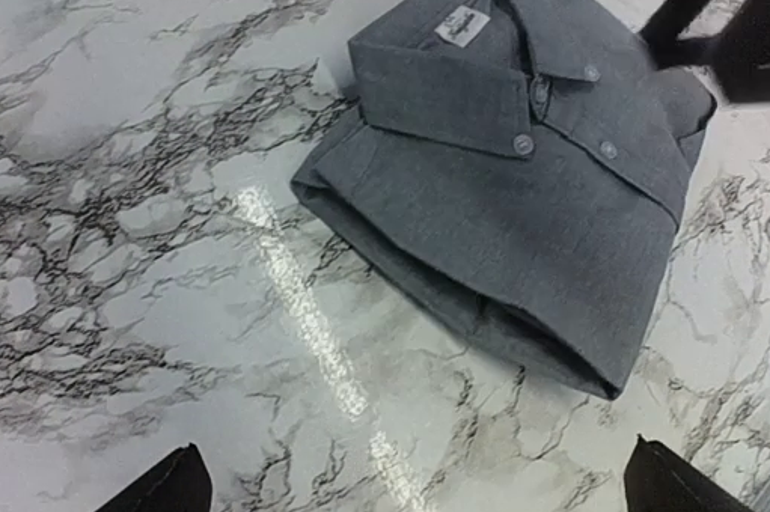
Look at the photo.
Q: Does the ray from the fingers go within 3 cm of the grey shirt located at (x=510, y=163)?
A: no
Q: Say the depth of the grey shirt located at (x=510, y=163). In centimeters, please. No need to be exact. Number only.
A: 29
